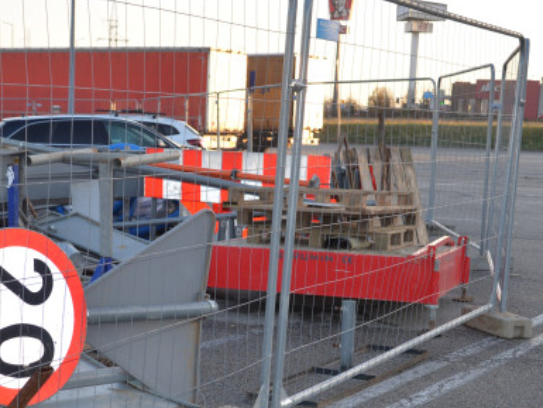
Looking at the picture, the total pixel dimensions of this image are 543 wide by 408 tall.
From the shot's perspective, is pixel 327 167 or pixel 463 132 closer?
pixel 327 167

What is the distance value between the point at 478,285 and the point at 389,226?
2802mm

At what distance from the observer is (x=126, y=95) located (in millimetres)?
3739

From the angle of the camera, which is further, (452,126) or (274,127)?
(452,126)

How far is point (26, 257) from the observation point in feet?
10.8

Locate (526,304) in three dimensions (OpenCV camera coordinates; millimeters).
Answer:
(2460, 980, 9426)

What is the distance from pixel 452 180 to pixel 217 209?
2289 millimetres

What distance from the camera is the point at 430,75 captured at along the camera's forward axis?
7356mm

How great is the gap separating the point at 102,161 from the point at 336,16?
1.56m

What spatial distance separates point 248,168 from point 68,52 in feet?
6.21

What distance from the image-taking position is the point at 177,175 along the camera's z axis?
5144mm

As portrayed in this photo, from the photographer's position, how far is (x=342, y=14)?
5.50 metres

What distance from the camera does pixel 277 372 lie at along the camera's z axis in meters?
4.85

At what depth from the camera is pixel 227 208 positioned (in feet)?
27.1

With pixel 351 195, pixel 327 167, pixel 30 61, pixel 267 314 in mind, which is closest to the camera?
pixel 30 61

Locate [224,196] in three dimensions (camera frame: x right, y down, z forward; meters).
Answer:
(-0.37, -0.05, 7.67)

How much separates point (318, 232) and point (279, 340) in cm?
255

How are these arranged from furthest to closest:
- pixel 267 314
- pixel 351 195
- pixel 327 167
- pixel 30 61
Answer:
pixel 351 195, pixel 327 167, pixel 267 314, pixel 30 61

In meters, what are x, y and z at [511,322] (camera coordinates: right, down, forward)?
(1.93, 0.97, 7.87)

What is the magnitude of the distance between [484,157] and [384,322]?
1.82 m

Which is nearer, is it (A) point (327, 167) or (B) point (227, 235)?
(A) point (327, 167)

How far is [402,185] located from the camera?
7987 millimetres

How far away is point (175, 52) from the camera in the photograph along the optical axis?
4.65 meters
